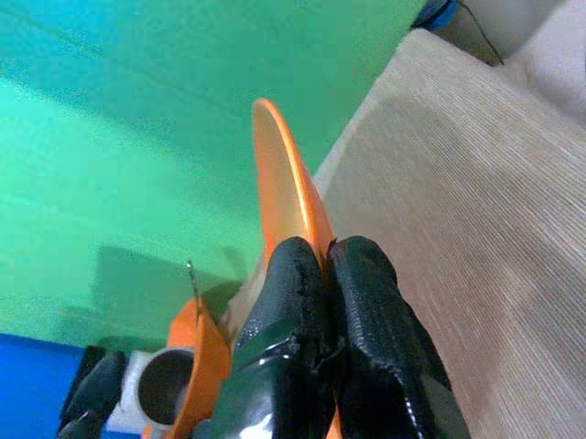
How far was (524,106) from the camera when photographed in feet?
0.663

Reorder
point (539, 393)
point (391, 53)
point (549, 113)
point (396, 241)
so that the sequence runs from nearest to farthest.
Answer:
point (539, 393) < point (549, 113) < point (396, 241) < point (391, 53)

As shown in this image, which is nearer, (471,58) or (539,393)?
(539,393)

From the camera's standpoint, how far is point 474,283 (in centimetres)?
18.2

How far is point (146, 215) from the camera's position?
43.0 centimetres

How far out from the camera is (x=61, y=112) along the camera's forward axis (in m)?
0.348

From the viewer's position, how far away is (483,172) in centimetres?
20.5

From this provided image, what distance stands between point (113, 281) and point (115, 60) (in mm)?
296

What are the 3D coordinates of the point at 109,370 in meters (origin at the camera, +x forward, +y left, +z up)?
(0.290, 0.144, -0.122)

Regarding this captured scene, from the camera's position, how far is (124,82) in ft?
1.096

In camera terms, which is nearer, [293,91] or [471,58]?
[471,58]

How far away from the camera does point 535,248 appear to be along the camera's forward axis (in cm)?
16.3

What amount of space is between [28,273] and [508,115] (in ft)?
1.807

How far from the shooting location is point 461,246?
7.82 inches

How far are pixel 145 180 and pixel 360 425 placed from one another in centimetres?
38.5

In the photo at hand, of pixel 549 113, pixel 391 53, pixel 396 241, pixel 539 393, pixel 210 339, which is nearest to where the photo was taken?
pixel 539 393

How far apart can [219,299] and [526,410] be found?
436mm

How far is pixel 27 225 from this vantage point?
1.404 ft

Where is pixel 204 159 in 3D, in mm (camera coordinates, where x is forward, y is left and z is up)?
(388, 93, 57)

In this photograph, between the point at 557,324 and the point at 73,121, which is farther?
the point at 73,121

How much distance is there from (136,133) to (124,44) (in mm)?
84

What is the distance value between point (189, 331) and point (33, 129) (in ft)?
1.034

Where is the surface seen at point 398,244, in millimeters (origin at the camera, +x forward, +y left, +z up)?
(246, -69, -20)
